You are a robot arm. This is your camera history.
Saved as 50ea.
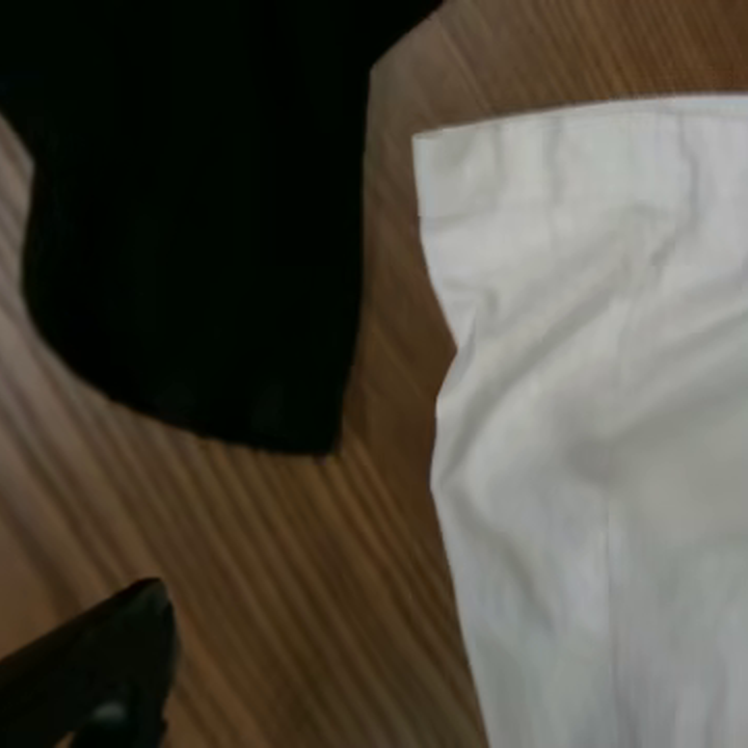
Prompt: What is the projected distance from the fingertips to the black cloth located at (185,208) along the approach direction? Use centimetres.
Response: 11.0 cm

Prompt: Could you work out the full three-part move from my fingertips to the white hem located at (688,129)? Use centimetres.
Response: right by 6.9 cm, up by 4.8 cm, forward by 16.0 cm

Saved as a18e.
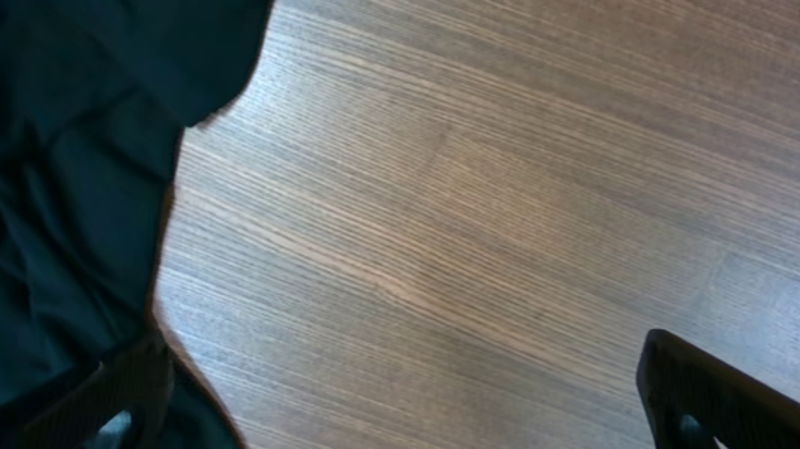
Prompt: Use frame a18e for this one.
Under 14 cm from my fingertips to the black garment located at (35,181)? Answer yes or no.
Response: no

